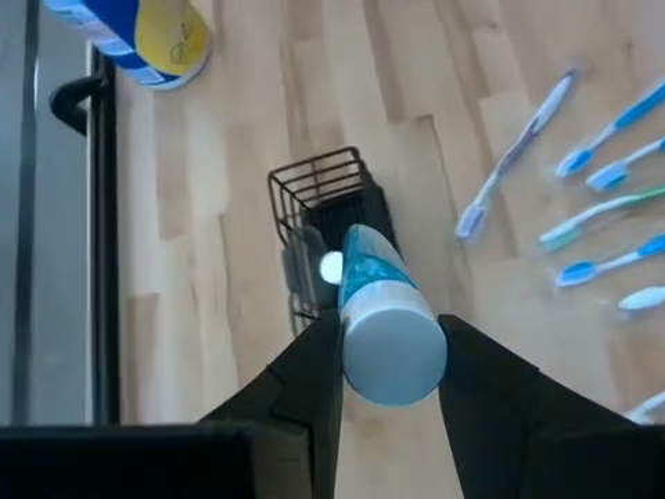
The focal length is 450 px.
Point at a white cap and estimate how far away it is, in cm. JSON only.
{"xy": [394, 337], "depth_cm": 9.0}
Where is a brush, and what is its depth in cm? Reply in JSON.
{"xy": [582, 270], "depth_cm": 32.7}
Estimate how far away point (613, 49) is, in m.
0.352
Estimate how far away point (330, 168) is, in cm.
36.2
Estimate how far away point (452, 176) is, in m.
0.366
